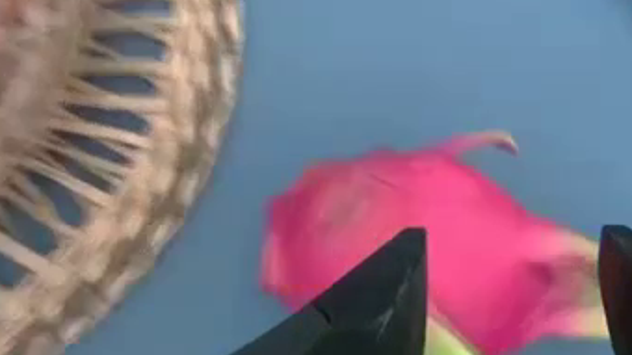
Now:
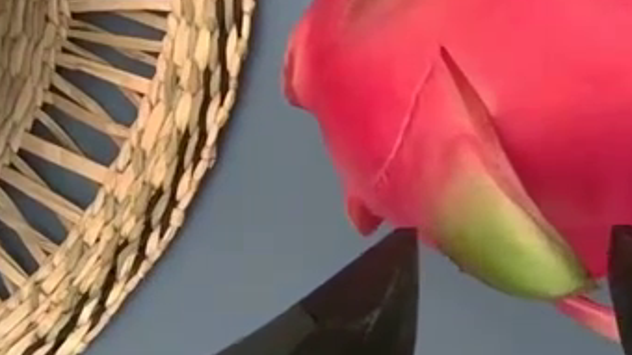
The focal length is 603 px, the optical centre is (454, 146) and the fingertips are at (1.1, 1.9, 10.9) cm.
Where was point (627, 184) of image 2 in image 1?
[493, 307]
